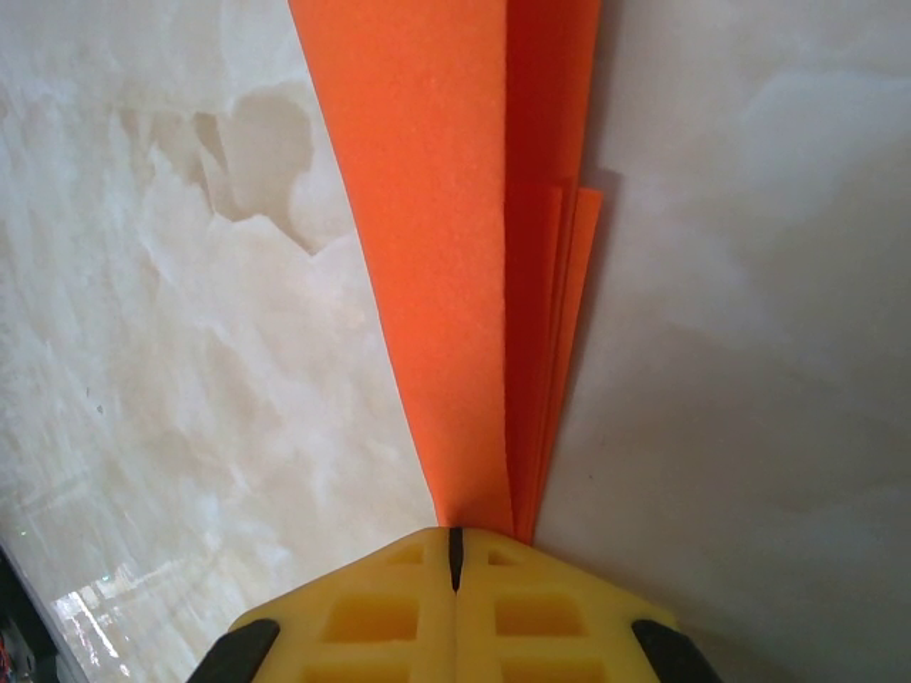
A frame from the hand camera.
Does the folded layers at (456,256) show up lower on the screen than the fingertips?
No.
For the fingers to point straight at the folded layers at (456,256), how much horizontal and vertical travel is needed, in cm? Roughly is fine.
Just 0 cm to the left and 5 cm up.
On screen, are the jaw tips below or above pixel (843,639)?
The jaw tips appear above pixel (843,639) in the image.
